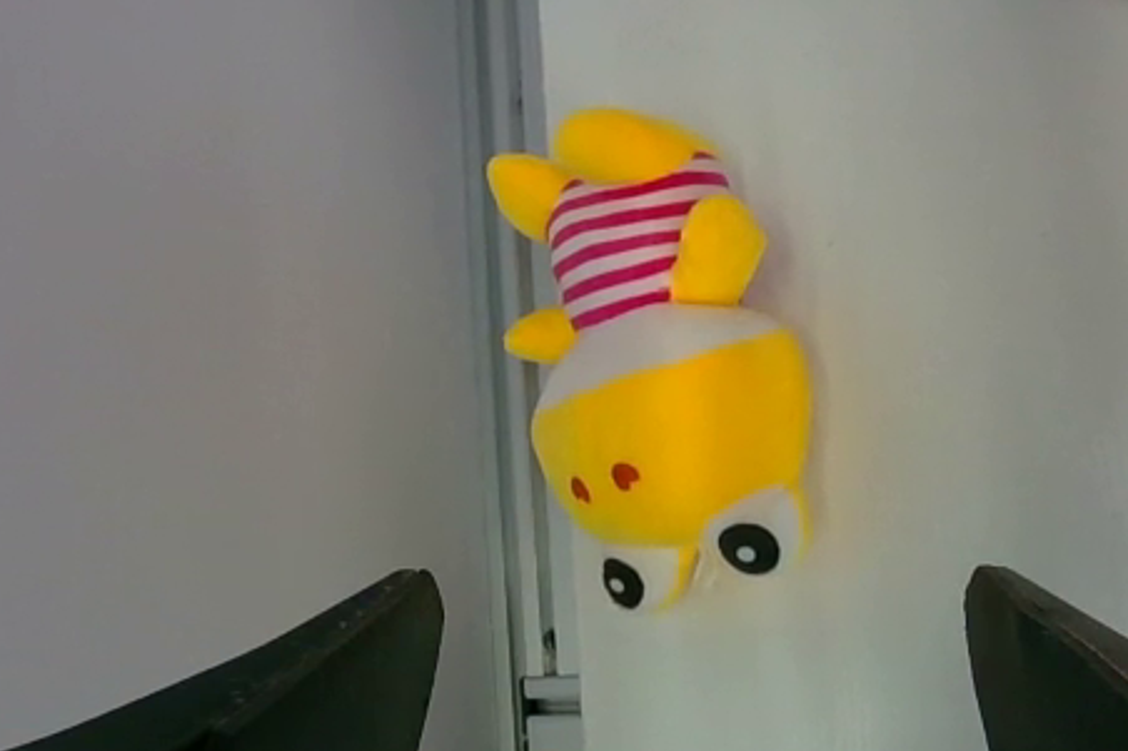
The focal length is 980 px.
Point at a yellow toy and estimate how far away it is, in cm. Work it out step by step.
Location: (675, 400)
Edges: (577, 113), (717, 555)
Size in pixels = √((717 - 577)² + (555 - 113)²) = 464 px
Real size ≈ 17.3 cm
Distance = focal length · real size / size in pixels = 980 · 17.3 / 464 = 36.5 cm
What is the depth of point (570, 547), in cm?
47.0
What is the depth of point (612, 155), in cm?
36.6
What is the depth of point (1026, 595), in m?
0.127
